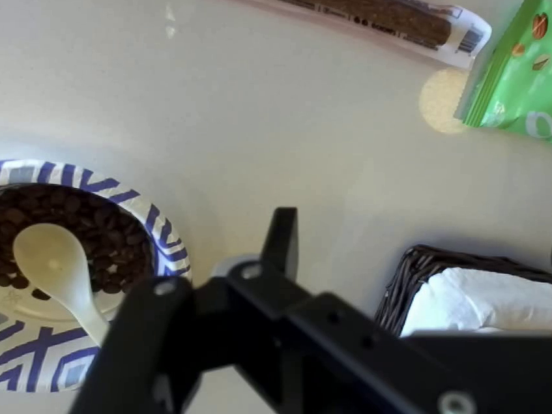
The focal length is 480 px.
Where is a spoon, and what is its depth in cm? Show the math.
Location: (53, 263)
Edge pixels: (51, 298), (86, 259)
Apparent size = sqrt((86 - 51)^2 + (298 - 259)^2) = 52 px
Physical size ≈ 3.3 cm
Depth = focal length * physical size / apparent size = 480 * 3.3 / 52 = 30.5 cm
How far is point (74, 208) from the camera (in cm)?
27.2
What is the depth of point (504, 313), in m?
0.297
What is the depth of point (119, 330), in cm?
9.5
